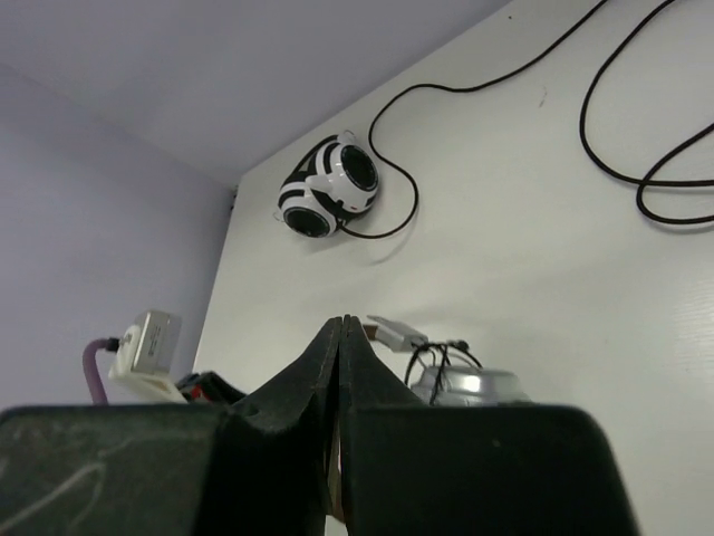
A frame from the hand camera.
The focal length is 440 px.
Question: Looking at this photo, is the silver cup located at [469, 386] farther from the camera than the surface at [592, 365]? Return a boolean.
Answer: false

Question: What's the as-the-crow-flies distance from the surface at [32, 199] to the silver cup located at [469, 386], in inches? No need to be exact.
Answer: roughly 31 in

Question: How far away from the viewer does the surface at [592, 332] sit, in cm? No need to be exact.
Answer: roughly 35 cm

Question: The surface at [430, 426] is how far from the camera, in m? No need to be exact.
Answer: roughly 0.03 m

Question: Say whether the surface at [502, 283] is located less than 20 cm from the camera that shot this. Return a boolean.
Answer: false

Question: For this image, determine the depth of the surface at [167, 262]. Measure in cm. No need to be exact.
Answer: roughly 87 cm

